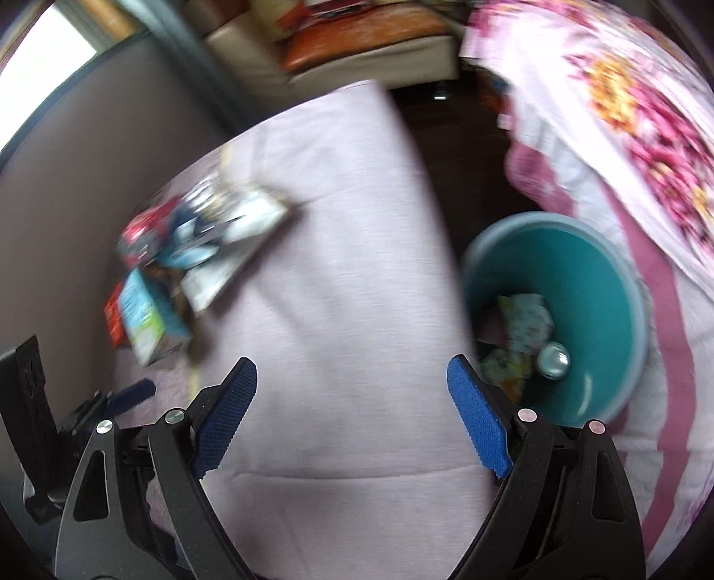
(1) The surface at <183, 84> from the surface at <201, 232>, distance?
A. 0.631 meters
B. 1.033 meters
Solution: B.
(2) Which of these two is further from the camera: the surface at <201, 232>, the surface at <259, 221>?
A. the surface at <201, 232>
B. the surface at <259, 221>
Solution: B.
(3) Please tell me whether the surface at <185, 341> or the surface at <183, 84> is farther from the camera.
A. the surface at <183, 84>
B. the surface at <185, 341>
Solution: A.
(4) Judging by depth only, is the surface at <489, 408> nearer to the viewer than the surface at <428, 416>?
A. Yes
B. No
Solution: A.
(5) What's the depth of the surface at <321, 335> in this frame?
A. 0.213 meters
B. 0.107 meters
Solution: A.
